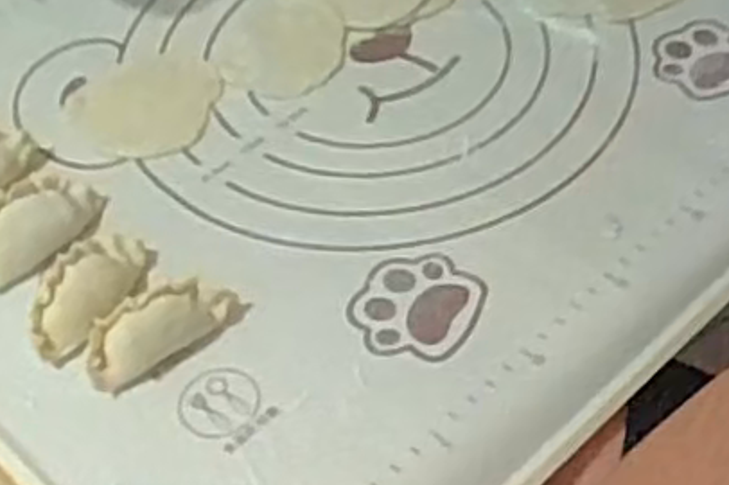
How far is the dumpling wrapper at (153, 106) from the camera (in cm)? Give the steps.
Edges: (69, 118), (222, 86)
True span ≈ 6.9 cm
Span in the image = sqrt((222 - 69)^2 + (118 - 86)^2) = 156 px
Focal length ≈ 1170 px
Depth = focal length * true span / span in the image = 1170 * 6.9 / 156 = 51.8 cm
